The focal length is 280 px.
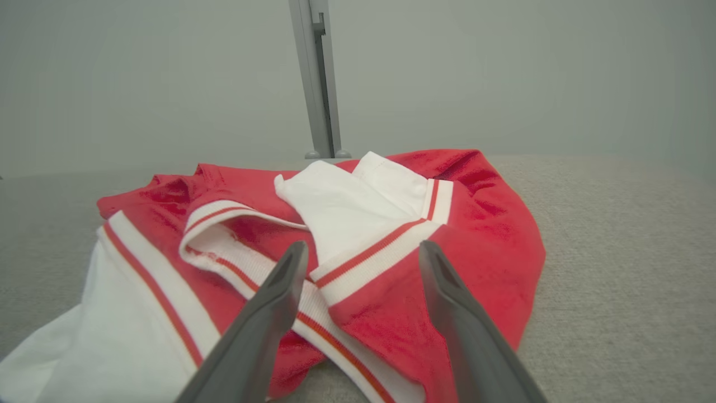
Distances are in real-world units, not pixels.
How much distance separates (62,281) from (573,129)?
78.0 cm

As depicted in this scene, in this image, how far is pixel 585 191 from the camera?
0.804 ft

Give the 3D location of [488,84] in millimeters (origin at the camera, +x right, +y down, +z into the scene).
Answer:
(253, -270, 526)

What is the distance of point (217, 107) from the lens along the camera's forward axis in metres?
0.596

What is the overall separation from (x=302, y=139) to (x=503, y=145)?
44.2 cm

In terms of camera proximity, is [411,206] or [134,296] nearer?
[134,296]

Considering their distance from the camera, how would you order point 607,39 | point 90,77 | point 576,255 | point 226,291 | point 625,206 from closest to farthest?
point 226,291, point 576,255, point 625,206, point 607,39, point 90,77

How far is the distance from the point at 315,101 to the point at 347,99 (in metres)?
0.068

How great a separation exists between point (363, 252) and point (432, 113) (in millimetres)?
532

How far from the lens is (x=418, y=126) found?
0.588 m

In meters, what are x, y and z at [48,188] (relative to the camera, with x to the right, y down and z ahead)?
(-0.372, -0.044, 0.319)

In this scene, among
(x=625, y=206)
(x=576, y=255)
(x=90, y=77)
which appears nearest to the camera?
(x=576, y=255)

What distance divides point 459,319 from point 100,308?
0.142 m

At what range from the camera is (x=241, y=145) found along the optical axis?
2.118 feet

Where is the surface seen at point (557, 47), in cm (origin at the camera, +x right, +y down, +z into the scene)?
(35.8, -31.7, 47.6)

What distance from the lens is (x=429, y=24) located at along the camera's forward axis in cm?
47.9

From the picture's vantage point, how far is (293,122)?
605 mm

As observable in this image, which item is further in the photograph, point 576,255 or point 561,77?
point 561,77

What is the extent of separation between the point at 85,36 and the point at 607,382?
89.4cm

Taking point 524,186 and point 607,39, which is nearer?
point 524,186

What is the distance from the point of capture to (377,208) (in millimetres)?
158

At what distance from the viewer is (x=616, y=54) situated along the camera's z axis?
469mm

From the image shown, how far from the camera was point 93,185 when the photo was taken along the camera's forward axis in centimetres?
30.9
